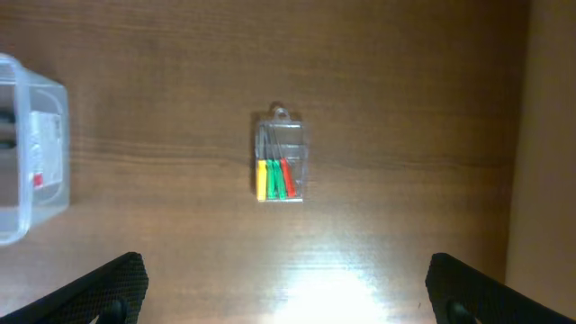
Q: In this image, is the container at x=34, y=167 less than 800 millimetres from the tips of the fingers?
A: Yes.
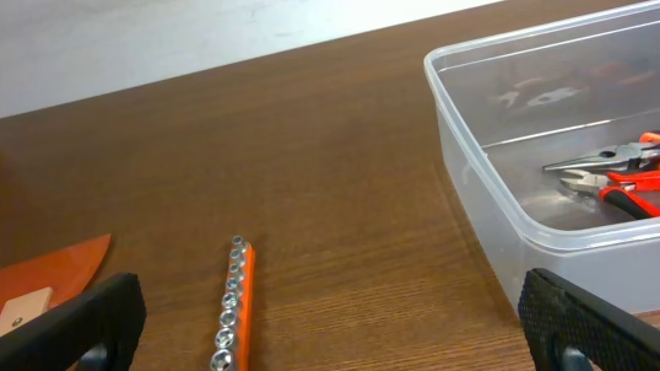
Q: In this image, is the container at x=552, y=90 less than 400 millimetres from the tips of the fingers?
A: Yes.
